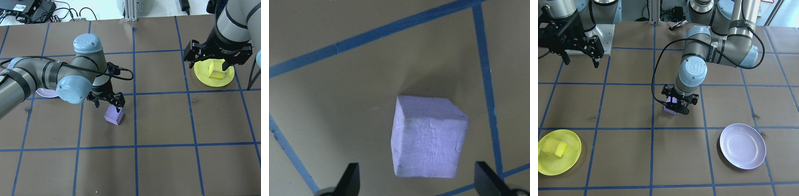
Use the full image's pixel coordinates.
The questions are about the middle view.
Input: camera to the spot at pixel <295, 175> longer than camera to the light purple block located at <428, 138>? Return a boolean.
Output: True
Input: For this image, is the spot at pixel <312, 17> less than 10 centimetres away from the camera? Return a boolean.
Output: False
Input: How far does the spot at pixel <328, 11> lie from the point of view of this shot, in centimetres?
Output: 17.0 centimetres or so.
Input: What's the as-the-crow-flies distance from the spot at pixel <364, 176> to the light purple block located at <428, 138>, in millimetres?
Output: roughly 125 millimetres
